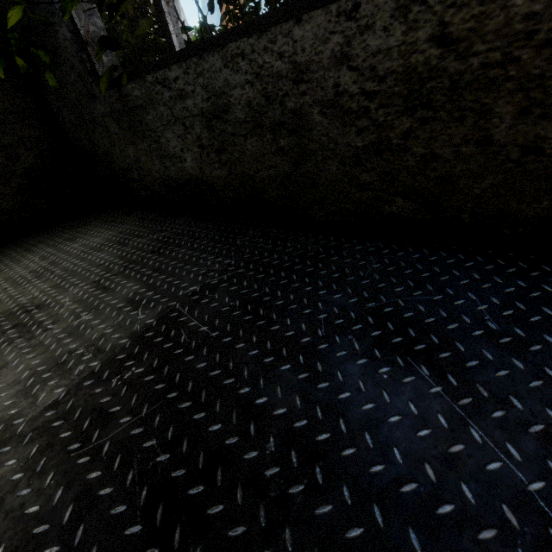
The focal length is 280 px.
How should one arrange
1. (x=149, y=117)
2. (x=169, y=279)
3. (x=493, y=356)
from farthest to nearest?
(x=149, y=117) > (x=169, y=279) > (x=493, y=356)

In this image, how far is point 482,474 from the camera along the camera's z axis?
0.56m

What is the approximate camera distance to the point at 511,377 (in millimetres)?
706

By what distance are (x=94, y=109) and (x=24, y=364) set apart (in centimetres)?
205

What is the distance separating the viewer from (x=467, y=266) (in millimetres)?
1084

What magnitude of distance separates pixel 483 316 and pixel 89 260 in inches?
85.9

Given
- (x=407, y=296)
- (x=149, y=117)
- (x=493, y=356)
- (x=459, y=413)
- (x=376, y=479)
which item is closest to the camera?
(x=376, y=479)

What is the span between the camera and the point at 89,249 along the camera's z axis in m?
2.03

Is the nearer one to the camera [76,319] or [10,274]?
[76,319]

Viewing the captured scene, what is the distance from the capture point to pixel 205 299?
124 centimetres

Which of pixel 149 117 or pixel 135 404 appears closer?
pixel 135 404

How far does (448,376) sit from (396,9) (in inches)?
45.4

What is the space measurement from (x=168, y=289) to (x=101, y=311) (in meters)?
0.32

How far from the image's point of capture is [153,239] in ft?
6.43

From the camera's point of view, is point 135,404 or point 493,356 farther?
point 135,404

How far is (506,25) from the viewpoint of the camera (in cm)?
79

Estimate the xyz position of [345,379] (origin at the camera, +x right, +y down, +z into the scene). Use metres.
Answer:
(0.20, 0.29, 0.79)

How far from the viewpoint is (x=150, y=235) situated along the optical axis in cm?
204

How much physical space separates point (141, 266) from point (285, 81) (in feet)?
4.05

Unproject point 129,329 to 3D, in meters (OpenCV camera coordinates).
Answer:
(-0.62, 0.22, 1.17)

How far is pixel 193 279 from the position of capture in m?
1.41

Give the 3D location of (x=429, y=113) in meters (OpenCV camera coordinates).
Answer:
(0.56, -0.59, 1.00)

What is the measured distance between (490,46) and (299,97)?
681 millimetres
